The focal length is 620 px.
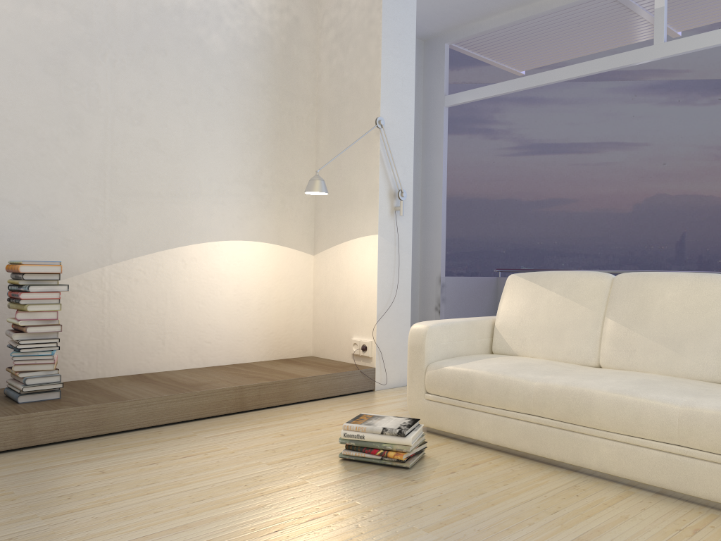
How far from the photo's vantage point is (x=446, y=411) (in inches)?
124

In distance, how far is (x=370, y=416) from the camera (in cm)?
291

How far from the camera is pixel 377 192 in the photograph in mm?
4340

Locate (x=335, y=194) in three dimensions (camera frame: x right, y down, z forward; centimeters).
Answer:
(-19, -57, 467)

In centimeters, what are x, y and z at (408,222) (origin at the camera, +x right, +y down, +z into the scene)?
(35, -35, 454)

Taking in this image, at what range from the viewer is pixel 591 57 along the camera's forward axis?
10.7 metres

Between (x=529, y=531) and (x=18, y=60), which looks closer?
(x=529, y=531)

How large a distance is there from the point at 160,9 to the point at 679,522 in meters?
3.92

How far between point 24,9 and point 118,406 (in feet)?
7.34

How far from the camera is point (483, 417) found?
298 cm

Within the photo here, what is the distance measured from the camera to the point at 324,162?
4.77 meters

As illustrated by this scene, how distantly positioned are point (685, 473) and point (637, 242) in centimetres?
864

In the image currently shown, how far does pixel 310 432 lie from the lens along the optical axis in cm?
323

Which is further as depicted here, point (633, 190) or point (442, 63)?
point (633, 190)

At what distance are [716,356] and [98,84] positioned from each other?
3603 mm

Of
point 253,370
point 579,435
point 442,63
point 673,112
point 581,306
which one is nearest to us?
point 579,435

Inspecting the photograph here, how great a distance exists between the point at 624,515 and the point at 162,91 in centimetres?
348

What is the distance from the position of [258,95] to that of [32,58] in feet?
4.91

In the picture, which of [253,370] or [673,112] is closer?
[253,370]

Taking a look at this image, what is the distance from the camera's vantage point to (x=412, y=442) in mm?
2700

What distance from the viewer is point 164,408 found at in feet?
10.8

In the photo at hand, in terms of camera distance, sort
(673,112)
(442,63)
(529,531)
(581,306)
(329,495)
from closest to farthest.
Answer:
1. (529,531)
2. (329,495)
3. (581,306)
4. (442,63)
5. (673,112)

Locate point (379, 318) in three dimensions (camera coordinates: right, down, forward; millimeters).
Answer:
(135, 336, 4356)
